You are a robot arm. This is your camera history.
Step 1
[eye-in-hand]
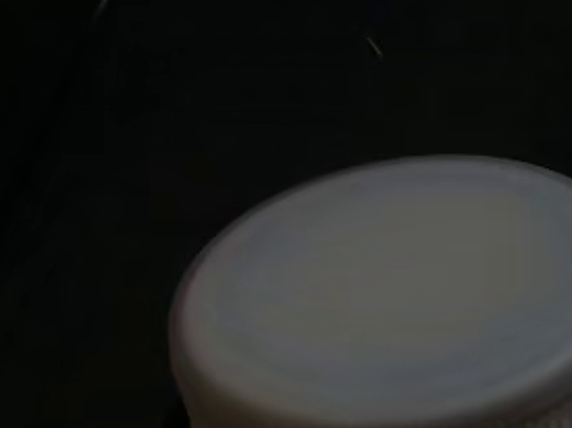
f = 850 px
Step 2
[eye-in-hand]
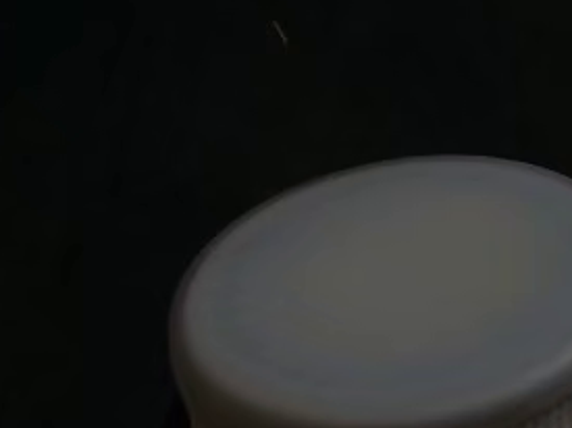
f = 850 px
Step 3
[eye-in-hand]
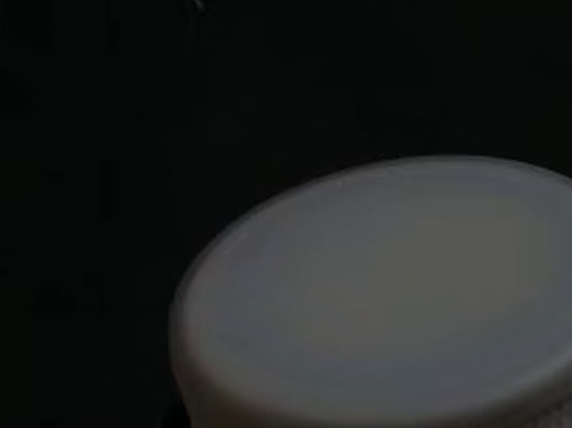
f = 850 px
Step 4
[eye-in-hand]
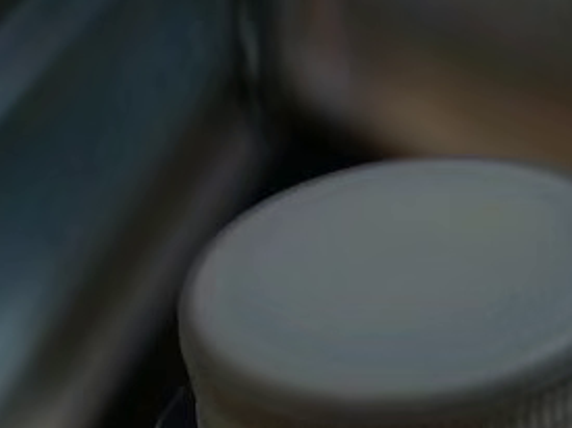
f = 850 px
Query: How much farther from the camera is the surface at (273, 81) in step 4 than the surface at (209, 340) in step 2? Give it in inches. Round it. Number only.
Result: 24
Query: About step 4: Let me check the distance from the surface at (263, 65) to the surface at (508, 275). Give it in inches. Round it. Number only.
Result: 24
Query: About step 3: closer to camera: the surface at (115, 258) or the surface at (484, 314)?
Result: surface at (484, 314)
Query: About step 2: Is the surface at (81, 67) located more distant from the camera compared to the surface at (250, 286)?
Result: Yes.
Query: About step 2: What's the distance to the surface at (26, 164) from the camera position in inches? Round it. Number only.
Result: 22
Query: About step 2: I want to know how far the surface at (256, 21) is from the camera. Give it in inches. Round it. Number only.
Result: 25
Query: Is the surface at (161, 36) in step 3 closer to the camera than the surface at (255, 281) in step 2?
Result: No.
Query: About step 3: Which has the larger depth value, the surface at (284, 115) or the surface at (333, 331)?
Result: surface at (284, 115)
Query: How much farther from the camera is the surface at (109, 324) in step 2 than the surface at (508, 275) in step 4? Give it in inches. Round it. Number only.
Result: 18
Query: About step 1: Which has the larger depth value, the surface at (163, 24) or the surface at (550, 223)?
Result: surface at (163, 24)
